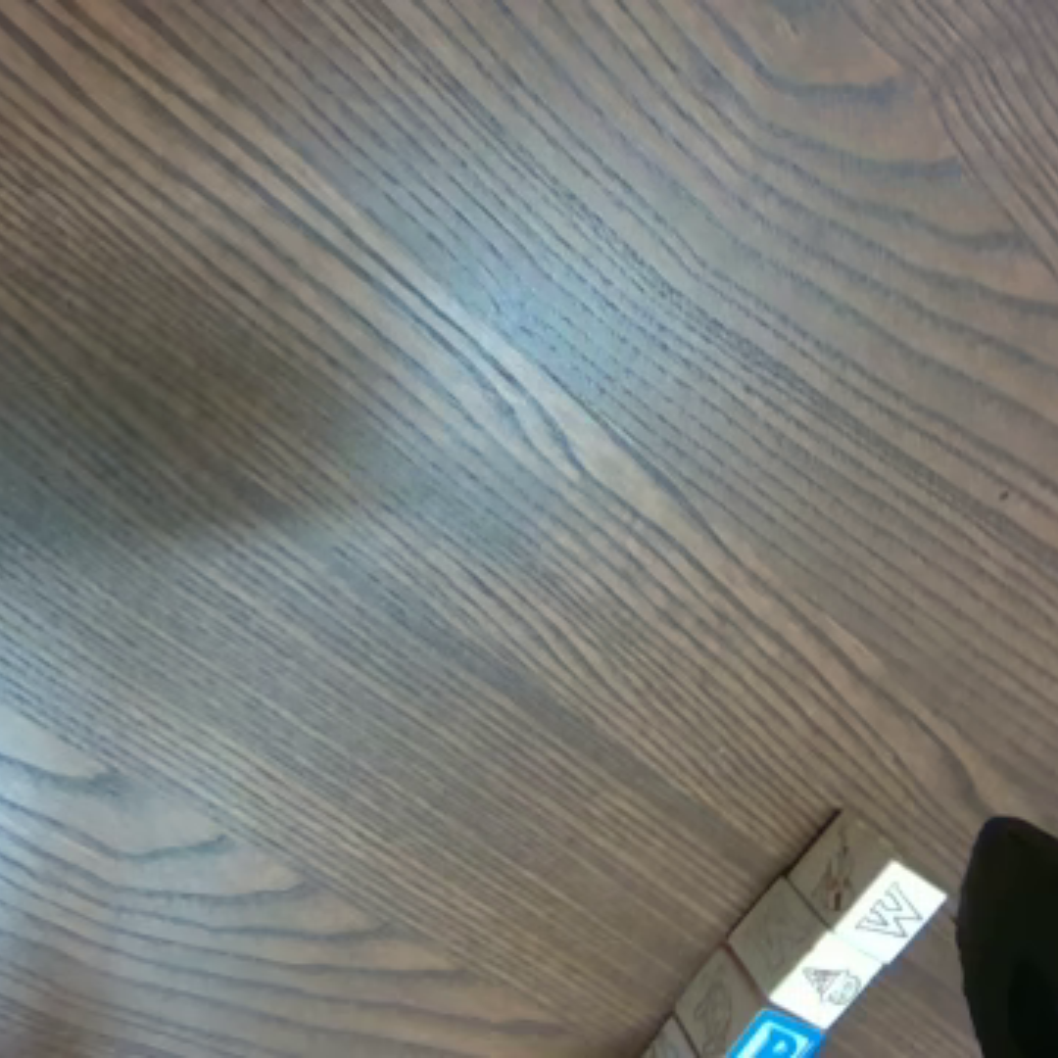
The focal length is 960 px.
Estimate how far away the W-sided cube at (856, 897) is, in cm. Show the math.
Real span ≈ 3.1 cm
Endpoints: (830, 927), (895, 855)
Span in the image = √((895 − 830)² + (927 − 855)²) = 97 px
Depth = focal length × real span / span in the image = 960 × 3.1 / 97 = 30.7 cm
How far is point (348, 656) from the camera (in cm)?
27.3
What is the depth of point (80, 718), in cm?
26.2
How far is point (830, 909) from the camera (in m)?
0.31
